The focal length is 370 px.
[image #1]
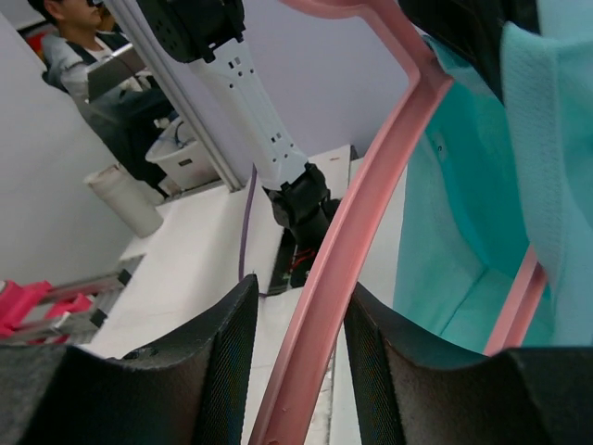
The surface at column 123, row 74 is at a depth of 104.2 centimetres.
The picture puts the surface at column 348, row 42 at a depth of 68.7 centimetres.
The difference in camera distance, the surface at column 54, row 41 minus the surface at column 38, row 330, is 70.6 centimetres.
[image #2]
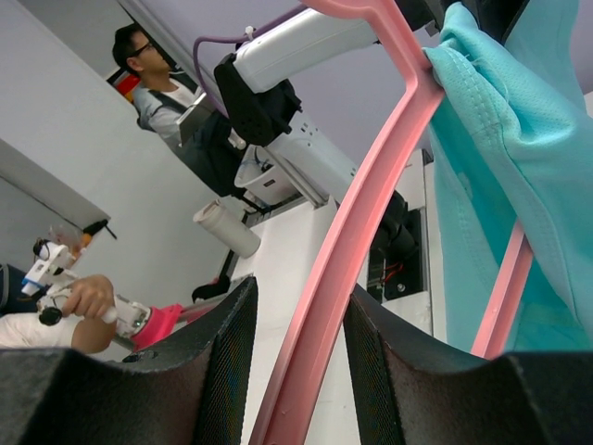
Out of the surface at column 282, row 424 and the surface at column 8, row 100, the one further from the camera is the surface at column 8, row 100.
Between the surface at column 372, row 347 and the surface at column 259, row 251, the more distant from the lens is the surface at column 259, row 251.
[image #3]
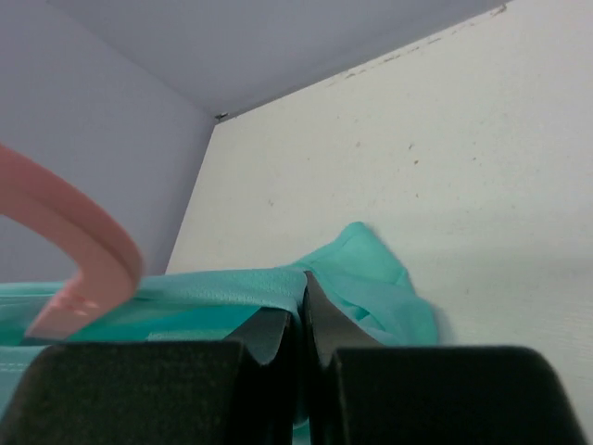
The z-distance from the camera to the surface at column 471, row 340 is 33.6 centimetres.
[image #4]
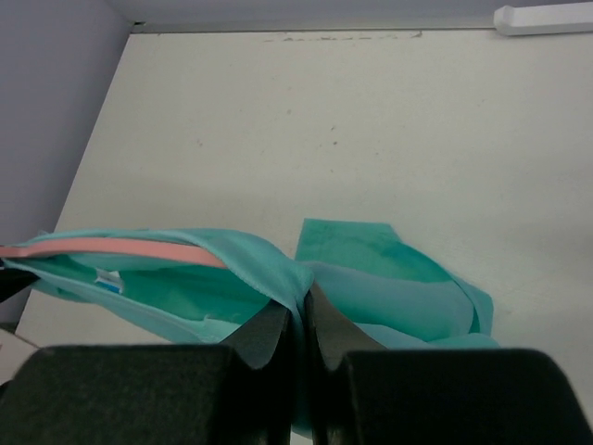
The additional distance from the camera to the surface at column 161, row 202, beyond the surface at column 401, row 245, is 17.7 centimetres.
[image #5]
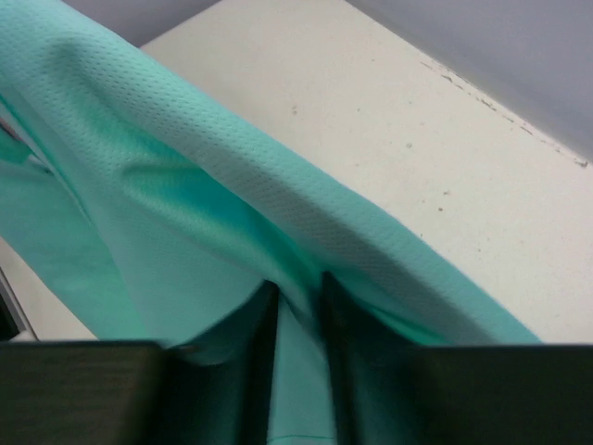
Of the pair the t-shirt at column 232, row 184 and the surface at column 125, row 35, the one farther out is the surface at column 125, row 35.
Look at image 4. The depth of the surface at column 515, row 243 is 46.5 centimetres.
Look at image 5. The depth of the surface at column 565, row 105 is 51.6 centimetres.
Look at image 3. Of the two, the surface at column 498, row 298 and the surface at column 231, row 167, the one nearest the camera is the surface at column 498, row 298.
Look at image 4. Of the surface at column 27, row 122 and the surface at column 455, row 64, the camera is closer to the surface at column 455, row 64.
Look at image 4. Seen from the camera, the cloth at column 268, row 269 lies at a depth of 13.0 centimetres.
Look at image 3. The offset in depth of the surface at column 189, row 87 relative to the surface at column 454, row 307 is 49.4 centimetres.
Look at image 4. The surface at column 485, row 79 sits 52.8 centimetres from the camera.
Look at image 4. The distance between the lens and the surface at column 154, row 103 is 75.6 centimetres.
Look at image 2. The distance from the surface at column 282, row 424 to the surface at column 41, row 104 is 280.8 centimetres.
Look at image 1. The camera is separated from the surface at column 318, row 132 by 82.4 centimetres.
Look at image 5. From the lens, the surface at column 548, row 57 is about 49.4 centimetres away.
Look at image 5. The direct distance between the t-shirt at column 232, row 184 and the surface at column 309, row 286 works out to 4.8 centimetres.
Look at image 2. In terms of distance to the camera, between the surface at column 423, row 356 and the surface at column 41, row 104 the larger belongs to the surface at column 41, row 104.
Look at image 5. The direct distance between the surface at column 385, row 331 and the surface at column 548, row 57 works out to 57.6 centimetres.
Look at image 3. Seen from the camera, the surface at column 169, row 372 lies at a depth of 3.2 centimetres.
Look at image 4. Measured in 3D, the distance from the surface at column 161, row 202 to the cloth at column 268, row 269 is 61.4 centimetres.
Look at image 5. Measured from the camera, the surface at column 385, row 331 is 8.8 centimetres away.
